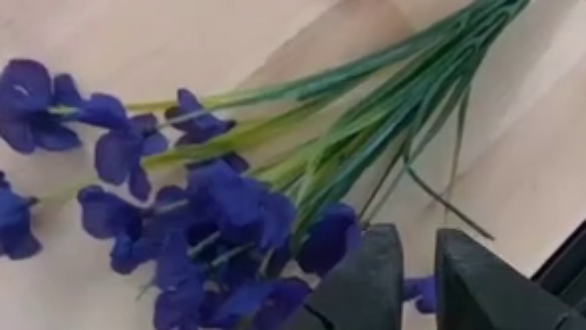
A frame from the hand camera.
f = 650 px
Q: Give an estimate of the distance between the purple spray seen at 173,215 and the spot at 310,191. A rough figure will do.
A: ~44 mm.
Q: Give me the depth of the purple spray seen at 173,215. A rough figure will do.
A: ~210 mm.
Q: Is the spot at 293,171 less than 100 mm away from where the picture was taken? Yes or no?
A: No.
